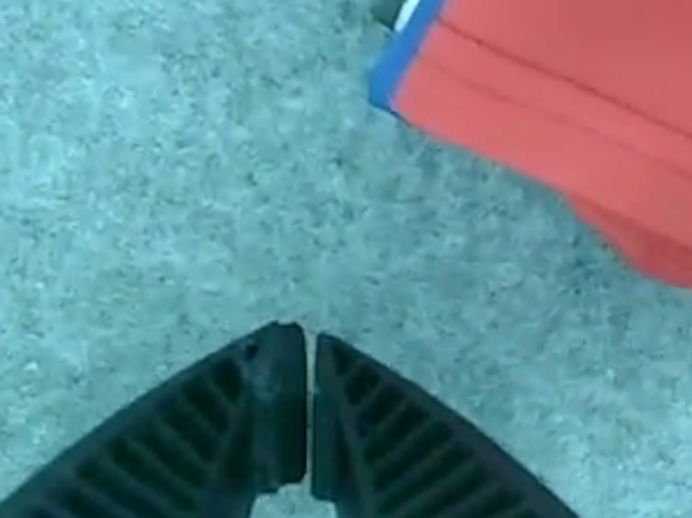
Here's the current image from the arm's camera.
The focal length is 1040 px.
* **the spot at pixel (110, 42) range from camera (mm):** 220
* **the spot at pixel (117, 205) depth (from camera) (mm):** 235
* **depth of the spot at pixel (507, 303) (mm):** 245
* **camera depth of the spot at pixel (681, 26) (mm):** 173
* **the spot at pixel (29, 377) distance from lens (mm):** 252
